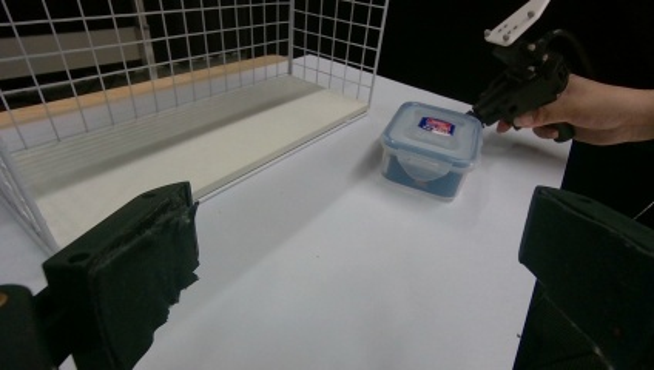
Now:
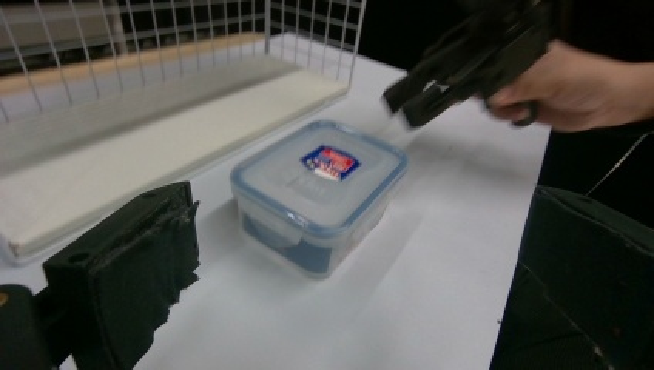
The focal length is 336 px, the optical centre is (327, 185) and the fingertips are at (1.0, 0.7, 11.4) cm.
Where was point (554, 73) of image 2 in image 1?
[571, 103]
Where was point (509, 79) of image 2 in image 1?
[523, 110]
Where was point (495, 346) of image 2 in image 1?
[515, 359]
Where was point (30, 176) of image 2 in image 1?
[77, 190]
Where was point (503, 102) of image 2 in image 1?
[530, 126]
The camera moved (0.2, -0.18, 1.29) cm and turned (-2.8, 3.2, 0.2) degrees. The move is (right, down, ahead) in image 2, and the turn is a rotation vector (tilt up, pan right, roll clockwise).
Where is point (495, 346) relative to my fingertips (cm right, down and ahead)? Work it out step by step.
Match in image 1: (515, 359)
Lens distortion: small
Without the rotation = (515, 359) rotated by (2.8, -3.2, -0.2) degrees = (488, 334)
Disparity in y = 334 - 346 = -12 px
Pixels from centre = 334 - 185 = 149 px
Depth = (focal length * move down - pixels from centre * move ahead) / disparity = (336 * (-0.18) - 149 * 1.29) / (-12) = (-60.48 - 192.21) / (-12) = -252.69 / (-12) = 21.1 cm
Right of the camera ~ 10.8 cm
Down from the camera ~ 10.2 cm
Offset = (right, down, depth) - fingertips = (10.8, 10.2, 21.1) - (1.0, 0.7, 11.4) = (9.8, 9.5, 9.7) cm
Between the fingers? no
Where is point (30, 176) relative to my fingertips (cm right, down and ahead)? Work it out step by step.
Match in image 1: (77, 190)
Lens distortion: small, but the point shifts too little to triangulate reliably
Estimated depth ~ 24.4 cm
Right of the camera ~ -21.8 cm
Down from the camera ~ -0.7 cm
Offset = (right, down, depth) - fingertips = (-21.8, -0.7, 24.4) - (1.0, 0.7, 11.4) = (-22.8, -1.4, 13.0) cm
Between the fingers? no
